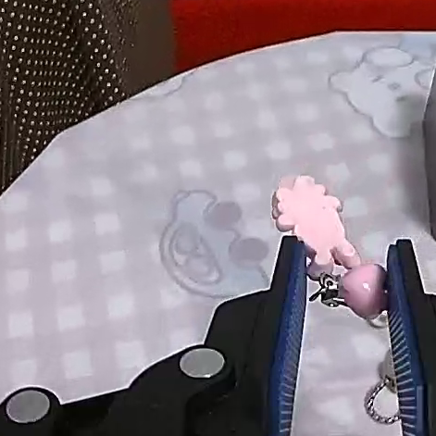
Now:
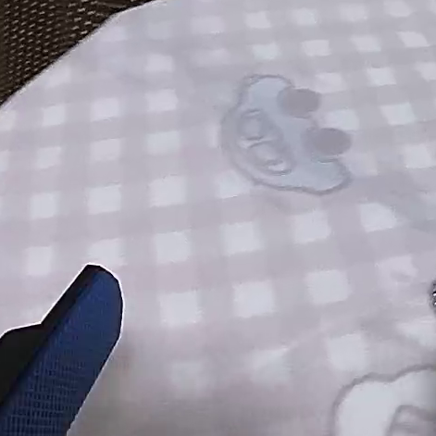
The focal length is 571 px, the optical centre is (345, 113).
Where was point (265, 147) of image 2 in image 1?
[197, 260]
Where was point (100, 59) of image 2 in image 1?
[49, 185]
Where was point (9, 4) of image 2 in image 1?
out of view
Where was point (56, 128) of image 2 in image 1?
[19, 252]
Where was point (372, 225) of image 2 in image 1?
hidden
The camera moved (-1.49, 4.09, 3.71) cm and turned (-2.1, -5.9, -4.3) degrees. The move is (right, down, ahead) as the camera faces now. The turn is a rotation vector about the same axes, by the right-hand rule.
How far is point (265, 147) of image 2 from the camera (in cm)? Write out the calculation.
Match in image 1: (197, 260)
Lens distortion: too large to triangulate
Depth ~ 21.9 cm
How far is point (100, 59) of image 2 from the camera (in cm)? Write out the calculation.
Match in image 1: (49, 185)
Lens distortion: too large to triangulate
Depth ~ 24.6 cm
